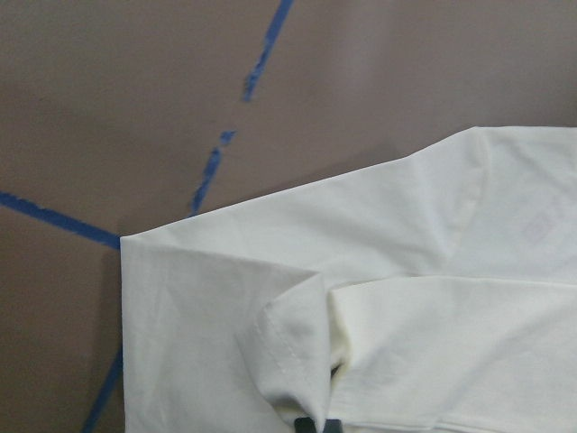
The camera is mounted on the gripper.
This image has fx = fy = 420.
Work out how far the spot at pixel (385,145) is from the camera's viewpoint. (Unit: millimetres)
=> 366 mm
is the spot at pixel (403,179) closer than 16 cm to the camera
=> no
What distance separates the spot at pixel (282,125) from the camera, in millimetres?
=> 355 mm
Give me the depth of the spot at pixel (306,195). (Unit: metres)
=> 0.346 m
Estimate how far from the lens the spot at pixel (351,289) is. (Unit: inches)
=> 13.3 in
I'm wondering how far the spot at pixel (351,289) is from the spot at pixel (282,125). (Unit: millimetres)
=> 147 mm
